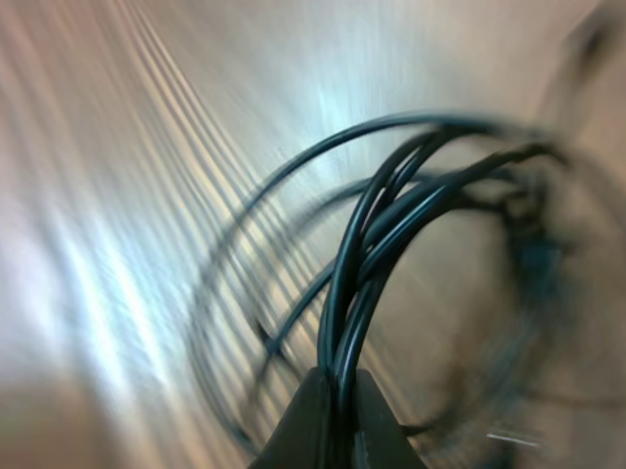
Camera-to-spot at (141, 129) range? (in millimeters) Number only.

258

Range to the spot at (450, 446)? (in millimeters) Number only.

180

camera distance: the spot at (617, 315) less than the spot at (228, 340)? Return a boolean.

true

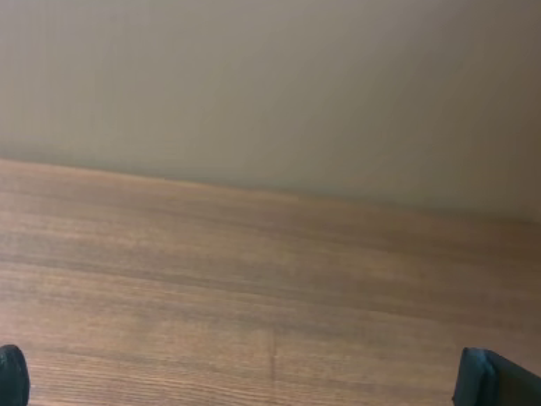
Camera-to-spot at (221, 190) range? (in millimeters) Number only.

615

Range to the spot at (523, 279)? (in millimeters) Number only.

527

